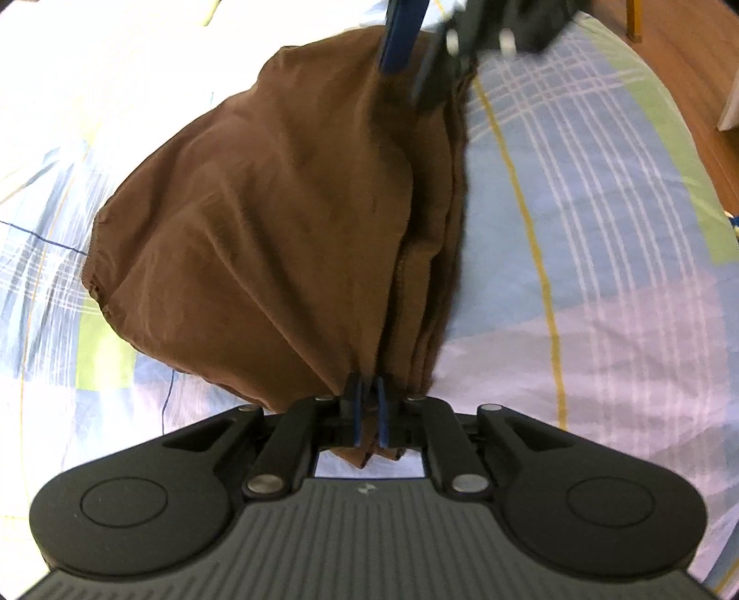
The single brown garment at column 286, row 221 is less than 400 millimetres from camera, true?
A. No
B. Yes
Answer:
B
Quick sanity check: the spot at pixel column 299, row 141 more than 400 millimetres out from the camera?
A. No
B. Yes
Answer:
A
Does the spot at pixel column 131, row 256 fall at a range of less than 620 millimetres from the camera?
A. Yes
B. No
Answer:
A
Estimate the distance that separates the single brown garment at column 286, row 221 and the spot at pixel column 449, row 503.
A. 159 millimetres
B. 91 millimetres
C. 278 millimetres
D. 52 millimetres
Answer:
A
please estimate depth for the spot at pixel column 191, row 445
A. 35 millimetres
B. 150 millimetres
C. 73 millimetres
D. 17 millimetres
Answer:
C
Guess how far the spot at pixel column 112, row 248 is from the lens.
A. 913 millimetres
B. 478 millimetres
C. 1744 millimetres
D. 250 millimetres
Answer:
D
